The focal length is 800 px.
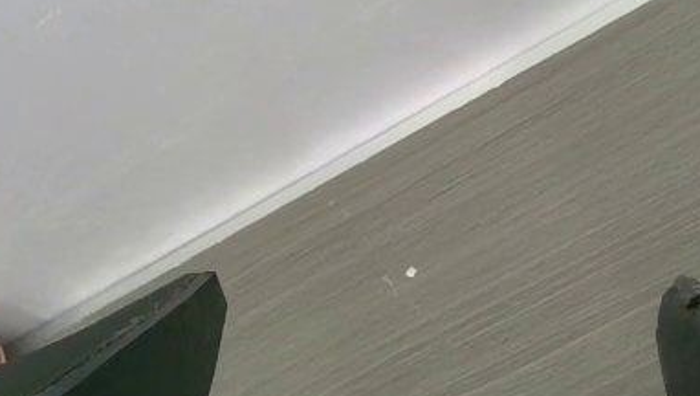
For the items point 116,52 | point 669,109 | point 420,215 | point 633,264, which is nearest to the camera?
point 633,264

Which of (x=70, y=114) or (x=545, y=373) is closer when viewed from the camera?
(x=545, y=373)

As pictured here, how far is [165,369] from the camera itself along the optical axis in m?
0.126

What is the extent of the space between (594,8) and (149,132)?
32.6 cm

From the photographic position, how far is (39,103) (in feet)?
1.768

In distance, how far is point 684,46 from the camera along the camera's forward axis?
495 millimetres

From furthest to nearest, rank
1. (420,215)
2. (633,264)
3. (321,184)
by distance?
(321,184) → (420,215) → (633,264)

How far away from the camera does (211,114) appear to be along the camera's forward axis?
57.5cm

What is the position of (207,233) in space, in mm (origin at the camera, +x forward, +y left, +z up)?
(660, 112, -29)

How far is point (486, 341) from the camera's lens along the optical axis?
1.587 ft

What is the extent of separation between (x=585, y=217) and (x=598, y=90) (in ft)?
0.305

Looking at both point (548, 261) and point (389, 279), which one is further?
point (389, 279)

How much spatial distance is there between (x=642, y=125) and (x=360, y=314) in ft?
0.739

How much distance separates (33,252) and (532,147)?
1.306ft

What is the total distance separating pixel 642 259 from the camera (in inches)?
17.76

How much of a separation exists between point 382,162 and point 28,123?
0.784 feet

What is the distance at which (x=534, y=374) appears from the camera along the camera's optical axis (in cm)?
45.8

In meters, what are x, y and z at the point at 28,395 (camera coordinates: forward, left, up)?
(0.093, 0.036, -0.022)

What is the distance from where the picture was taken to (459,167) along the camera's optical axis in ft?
1.807

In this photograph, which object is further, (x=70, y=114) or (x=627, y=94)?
(x=70, y=114)

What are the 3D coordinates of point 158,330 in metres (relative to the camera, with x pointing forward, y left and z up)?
(0.125, 0.029, -0.020)

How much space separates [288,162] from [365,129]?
6.7cm

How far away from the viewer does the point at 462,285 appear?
50.9 cm
